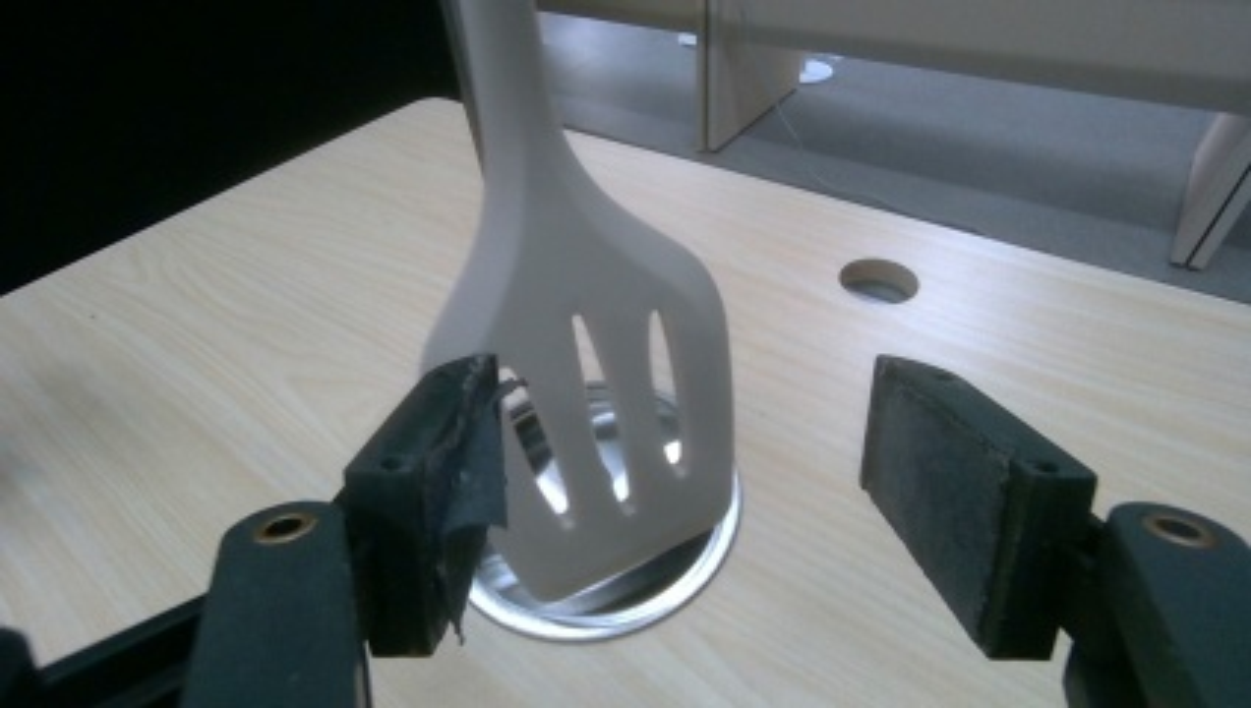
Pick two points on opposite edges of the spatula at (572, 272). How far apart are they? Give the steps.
Actual span ≈ 5.7 cm
Endpoints: (438, 325), (664, 237)
Span in pixels = √((664 − 438)² + (325 − 237)²) = 243 px
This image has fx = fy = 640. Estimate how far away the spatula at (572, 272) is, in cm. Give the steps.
Depth = focal length × actual span ÷ span in pixels = 640 × 5.7 ÷ 243 = 15.0 cm
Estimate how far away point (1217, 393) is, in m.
0.33
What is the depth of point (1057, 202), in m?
1.62
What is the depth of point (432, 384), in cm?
9.0
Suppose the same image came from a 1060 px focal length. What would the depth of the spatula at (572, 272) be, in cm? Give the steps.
Depth = focal length × actual span ÷ span in pixels = 1060 × 5.7 ÷ 243 = 24.9 cm
